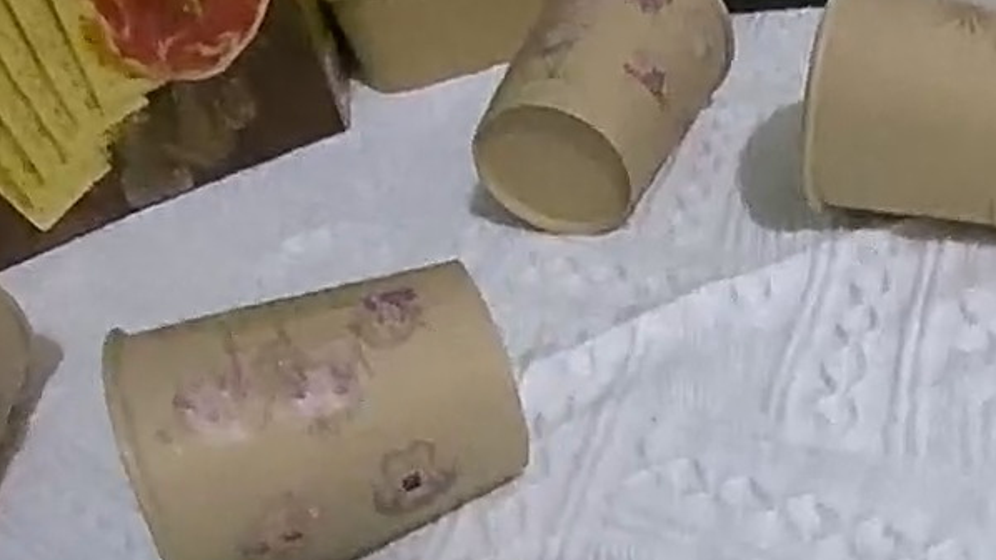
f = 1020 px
[request] Which border of the frame, right or left, lies nearest the tan paper cup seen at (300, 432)?
Options: left | right
[reply] left
[request] To centre the tan paper cup by extending the frame, which side should I extend, right or left?
Options: left | right
[reply] left
